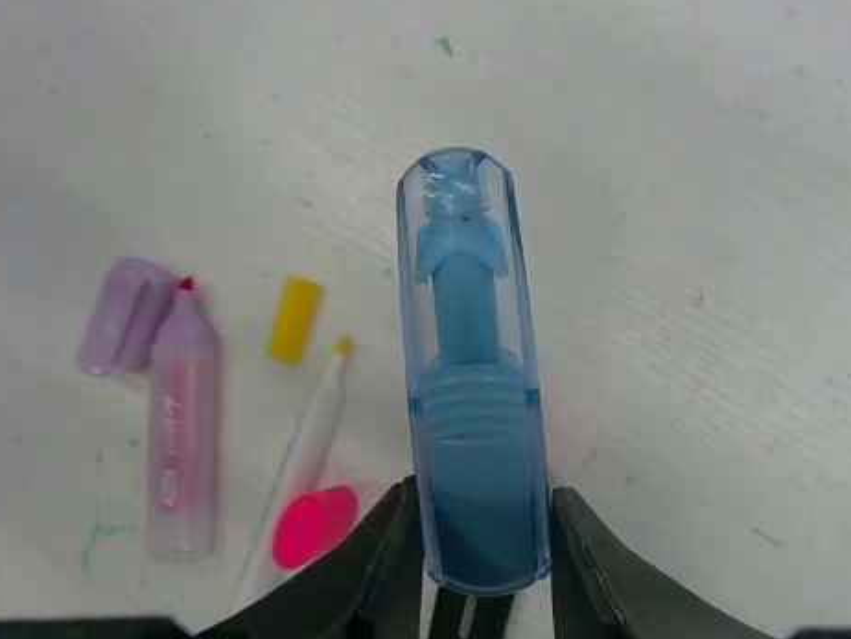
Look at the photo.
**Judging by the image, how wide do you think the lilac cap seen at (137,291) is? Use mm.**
My estimate is 23 mm.

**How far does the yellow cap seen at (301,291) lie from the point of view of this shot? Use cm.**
Roughly 26.0 cm.

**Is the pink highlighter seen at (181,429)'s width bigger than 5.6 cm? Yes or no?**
no

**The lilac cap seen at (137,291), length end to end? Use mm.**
About 44 mm, I think.

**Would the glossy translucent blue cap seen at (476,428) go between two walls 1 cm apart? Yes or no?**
no

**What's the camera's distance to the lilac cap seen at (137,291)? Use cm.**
25.7 cm.

